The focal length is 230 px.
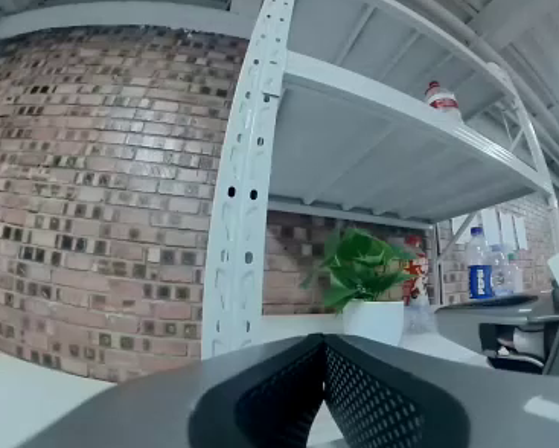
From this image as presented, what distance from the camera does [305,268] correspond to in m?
0.867

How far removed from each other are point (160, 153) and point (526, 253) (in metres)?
2.732

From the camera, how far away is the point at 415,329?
1.304 feet

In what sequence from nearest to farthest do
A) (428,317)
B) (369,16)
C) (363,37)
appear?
(428,317)
(369,16)
(363,37)

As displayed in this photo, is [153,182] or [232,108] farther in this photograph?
[153,182]

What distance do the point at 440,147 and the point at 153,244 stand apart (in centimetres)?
90.7

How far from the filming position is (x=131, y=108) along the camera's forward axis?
86.3 centimetres

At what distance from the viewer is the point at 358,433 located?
0.228 feet

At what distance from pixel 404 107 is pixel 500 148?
0.325 m

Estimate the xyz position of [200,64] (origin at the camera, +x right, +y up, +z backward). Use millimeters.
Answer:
(-404, 753, -977)

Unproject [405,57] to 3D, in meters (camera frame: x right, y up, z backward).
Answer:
(0.403, 0.577, -0.599)

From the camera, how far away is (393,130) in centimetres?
39.9

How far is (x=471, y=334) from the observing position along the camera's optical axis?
0.390ft

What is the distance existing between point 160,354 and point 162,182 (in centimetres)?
59.6

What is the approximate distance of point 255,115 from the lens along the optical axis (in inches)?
9.55

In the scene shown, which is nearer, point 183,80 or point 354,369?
point 354,369

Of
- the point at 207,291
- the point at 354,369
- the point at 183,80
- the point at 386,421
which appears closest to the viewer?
the point at 386,421

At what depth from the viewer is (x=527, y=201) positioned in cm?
152.2

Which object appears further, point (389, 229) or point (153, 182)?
point (389, 229)

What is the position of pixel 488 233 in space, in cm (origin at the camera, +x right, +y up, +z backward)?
(144.1, -6.9, -119.7)

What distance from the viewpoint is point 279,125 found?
0.423 meters

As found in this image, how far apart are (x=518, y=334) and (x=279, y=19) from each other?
470mm

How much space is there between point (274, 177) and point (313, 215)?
1.004 ft
